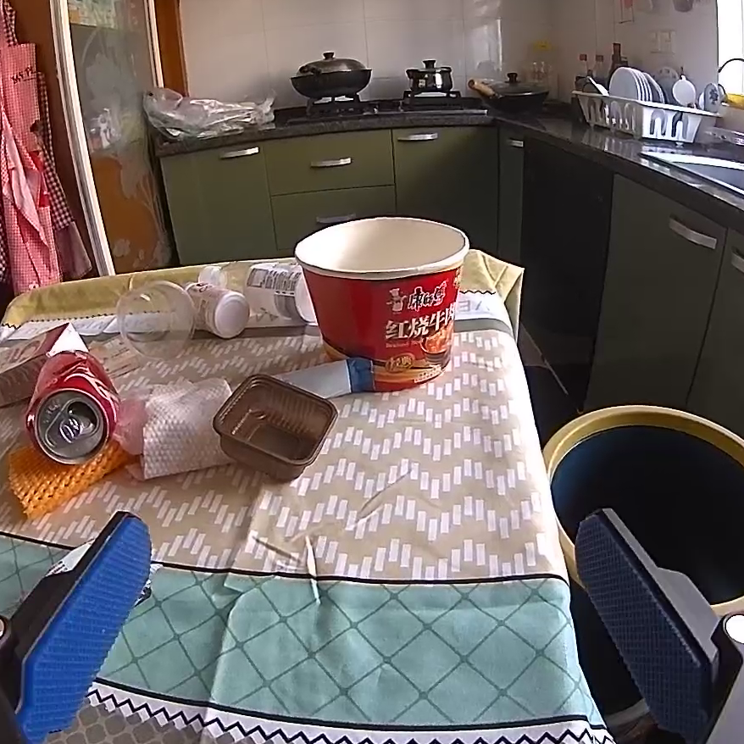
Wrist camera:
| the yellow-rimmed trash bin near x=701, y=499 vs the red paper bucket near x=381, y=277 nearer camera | The red paper bucket |
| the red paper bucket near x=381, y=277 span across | 10.6 cm |
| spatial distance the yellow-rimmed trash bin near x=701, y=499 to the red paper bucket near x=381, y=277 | 36.9 cm |
